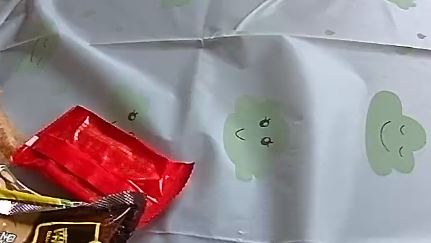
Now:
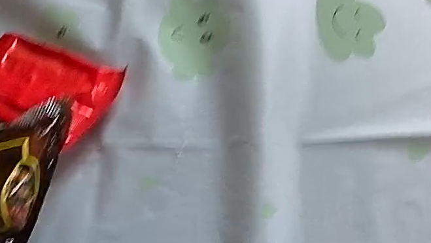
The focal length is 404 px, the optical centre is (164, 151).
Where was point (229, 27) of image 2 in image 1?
[288, 134]
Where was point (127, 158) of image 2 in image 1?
out of view
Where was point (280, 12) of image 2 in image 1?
[334, 122]
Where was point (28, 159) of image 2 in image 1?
[98, 241]
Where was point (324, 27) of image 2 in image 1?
[371, 141]
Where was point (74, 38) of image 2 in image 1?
[143, 123]
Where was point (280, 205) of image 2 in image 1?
out of view
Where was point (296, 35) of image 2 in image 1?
[347, 147]
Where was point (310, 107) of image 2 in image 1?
[352, 217]
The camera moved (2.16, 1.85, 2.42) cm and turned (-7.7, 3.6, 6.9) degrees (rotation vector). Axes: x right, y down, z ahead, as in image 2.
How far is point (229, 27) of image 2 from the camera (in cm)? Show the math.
Same point in image 1: (288, 134)
Lens distortion: too large to triangulate
Depth: about 22.4 cm
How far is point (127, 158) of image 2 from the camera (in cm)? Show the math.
Same point in image 1: out of view, so can't triangulate
Depth: about 20.1 cm
